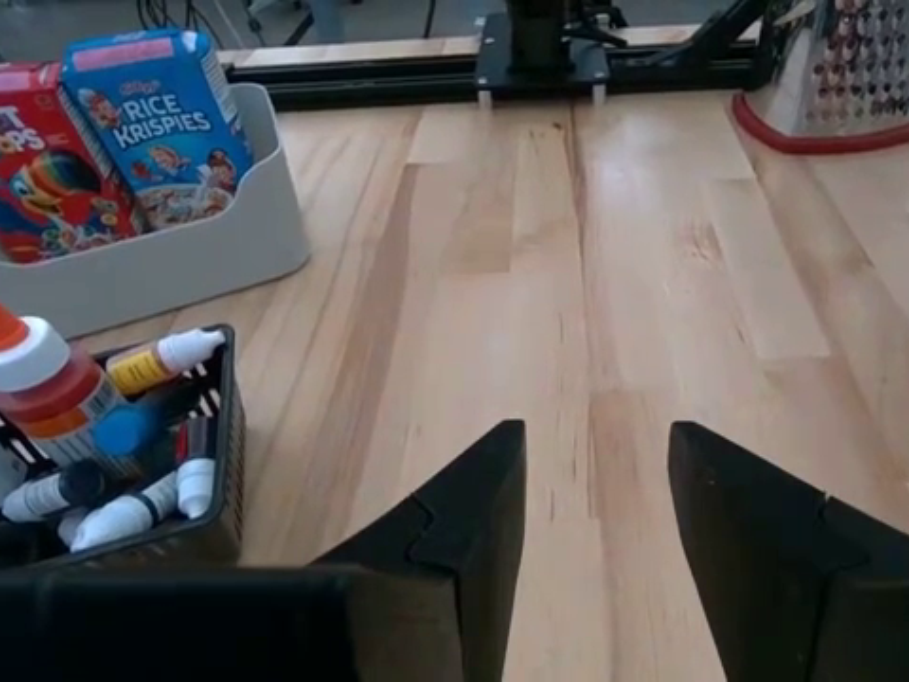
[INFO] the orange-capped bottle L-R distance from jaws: left by 20 centimetres
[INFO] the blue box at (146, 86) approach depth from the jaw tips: 29 centimetres
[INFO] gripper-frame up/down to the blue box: up by 8 centimetres
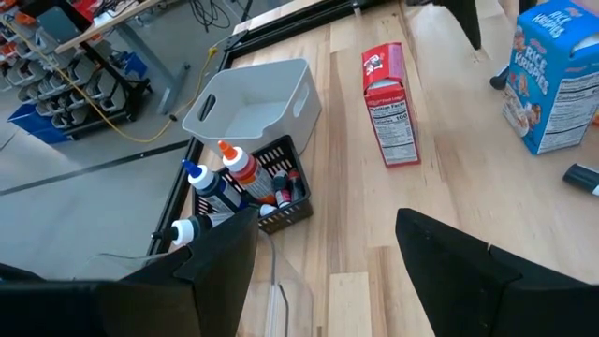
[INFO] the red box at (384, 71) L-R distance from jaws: right by 7 centimetres
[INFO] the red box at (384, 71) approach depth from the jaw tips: 20 centimetres
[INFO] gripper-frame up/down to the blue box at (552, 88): up by 3 centimetres
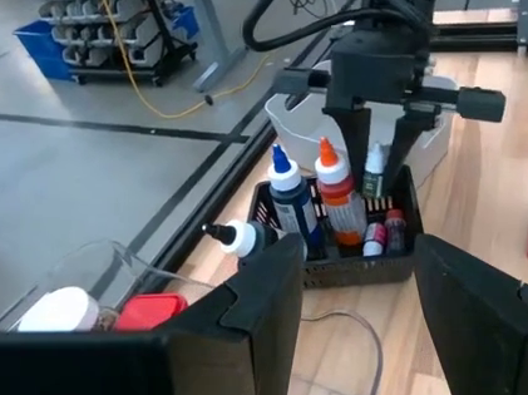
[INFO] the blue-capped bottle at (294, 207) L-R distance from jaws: left by 4 centimetres
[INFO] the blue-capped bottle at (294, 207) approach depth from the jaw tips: 23 centimetres
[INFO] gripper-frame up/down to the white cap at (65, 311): down by 11 centimetres
